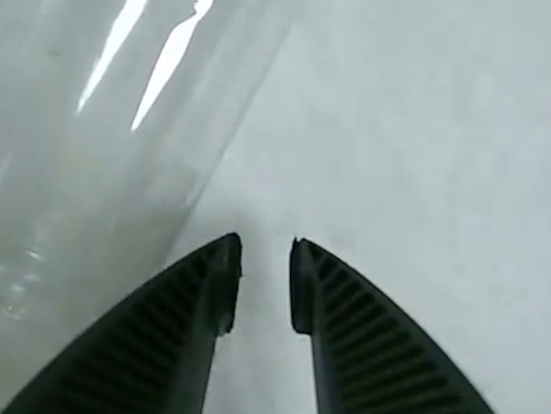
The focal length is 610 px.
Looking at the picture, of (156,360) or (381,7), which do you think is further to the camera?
(381,7)

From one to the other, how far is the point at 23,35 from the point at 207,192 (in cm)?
5.2

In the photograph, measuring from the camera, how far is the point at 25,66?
13.3cm

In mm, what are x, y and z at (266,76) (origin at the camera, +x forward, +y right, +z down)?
(140, -2, -30)

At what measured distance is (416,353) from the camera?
0.330ft

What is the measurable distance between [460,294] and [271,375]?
0.166ft

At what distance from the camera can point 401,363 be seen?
0.099m

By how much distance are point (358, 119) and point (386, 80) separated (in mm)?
12

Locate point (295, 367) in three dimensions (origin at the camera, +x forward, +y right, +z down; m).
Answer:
(0.148, 0.005, 0.039)

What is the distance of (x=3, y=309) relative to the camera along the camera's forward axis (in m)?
0.138

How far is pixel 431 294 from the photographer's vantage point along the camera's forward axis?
0.150 metres

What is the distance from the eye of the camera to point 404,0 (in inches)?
5.62

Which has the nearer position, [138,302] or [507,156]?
[138,302]

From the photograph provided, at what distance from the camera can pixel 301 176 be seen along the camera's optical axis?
14.4cm

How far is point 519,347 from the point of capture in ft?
0.507

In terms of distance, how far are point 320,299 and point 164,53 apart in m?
0.065

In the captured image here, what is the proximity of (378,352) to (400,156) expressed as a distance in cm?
5.9

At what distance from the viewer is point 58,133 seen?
0.136 m

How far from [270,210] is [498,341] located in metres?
0.067

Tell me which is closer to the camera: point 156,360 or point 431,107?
point 156,360

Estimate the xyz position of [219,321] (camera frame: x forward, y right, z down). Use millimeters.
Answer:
(124, -11, 23)
